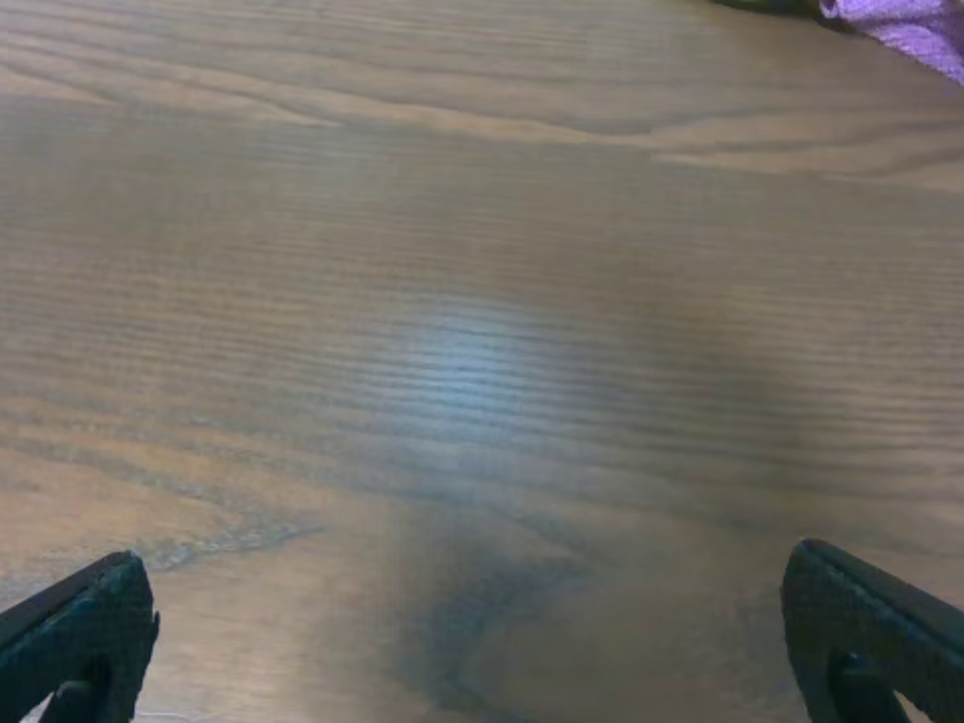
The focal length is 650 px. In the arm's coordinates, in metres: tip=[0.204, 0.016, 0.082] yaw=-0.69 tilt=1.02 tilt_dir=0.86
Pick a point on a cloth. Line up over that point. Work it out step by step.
Cloth: pixel (946, 37)
Spot straight below the gripper: (439, 685)
Gap right in the image ≈ 0.243 m
Gap up in the image ≈ 0.286 m
Image right, in the arm's axes = (cos(yaw), sin(yaw)) = (cos(-0.69), sin(-0.69)) = (0.771, -0.637)
Image up, in the arm's axes = (-sin(yaw), cos(yaw)) = (0.637, 0.771)
Move = gap right · image right + gap up · image up = 0.243 · (0.771, -0.637) + 0.286 · (0.637, 0.771) = (0.370, 0.066) m
Target = tip + move = (0.204, 0.016) + (0.370, 0.066) = (0.574, 0.082) m
Distance to move = √(0.370² + 0.066²) = 0.376 m
Lined up before the move (within 0.02 m)? 0.376 ≥ 0.02, so no
